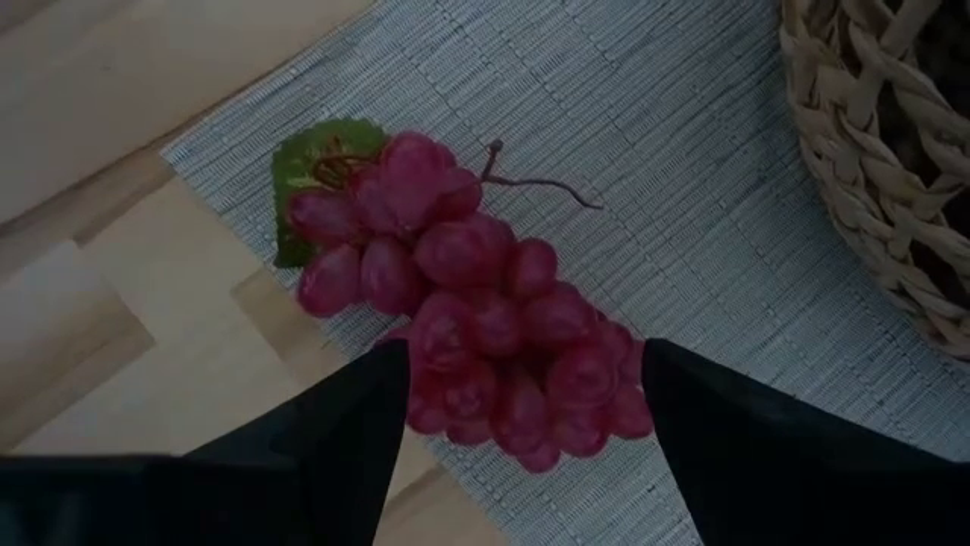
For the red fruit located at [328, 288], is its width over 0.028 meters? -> Nope
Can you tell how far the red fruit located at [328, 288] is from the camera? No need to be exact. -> 14 centimeters
